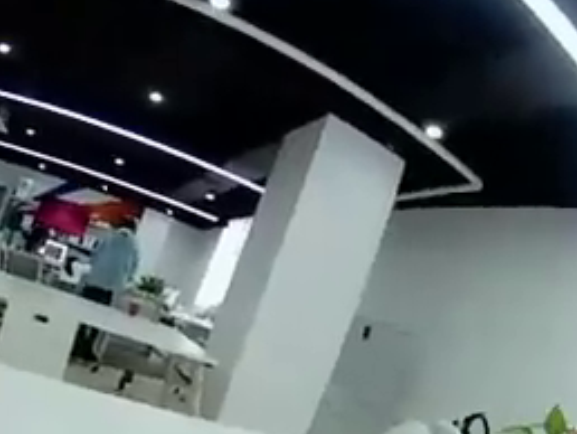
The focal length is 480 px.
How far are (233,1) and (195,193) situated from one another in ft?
10.997

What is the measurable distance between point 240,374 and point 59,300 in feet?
4.009

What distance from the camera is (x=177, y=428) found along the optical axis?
3.238 ft

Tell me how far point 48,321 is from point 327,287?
1765 mm

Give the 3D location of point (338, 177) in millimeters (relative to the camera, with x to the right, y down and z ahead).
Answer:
(337, -271, 3179)

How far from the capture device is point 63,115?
190.58 inches

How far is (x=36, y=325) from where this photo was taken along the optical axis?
6.683 feet

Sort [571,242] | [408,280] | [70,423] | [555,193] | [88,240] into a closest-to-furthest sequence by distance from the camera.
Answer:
1. [70,423]
2. [571,242]
3. [555,193]
4. [408,280]
5. [88,240]

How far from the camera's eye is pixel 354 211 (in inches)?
126.39

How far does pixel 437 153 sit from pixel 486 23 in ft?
4.124

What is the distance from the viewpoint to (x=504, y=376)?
8.744ft

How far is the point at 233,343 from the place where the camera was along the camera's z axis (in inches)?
116.97

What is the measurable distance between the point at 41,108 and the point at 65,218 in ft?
4.693

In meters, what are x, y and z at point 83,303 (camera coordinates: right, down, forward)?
(-1.345, 0.524, 2.877)

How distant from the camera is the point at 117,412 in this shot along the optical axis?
36.44 inches

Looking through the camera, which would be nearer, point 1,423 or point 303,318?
point 1,423

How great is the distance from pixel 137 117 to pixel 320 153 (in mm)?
2393

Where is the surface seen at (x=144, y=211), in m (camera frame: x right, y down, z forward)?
(-1.594, -0.103, 5.166)

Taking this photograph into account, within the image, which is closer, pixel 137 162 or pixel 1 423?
pixel 1 423

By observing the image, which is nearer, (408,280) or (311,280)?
(311,280)

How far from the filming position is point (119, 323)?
2.608 meters

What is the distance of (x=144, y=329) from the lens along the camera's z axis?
2.724 m

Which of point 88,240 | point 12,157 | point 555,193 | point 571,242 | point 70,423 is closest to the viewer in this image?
point 70,423
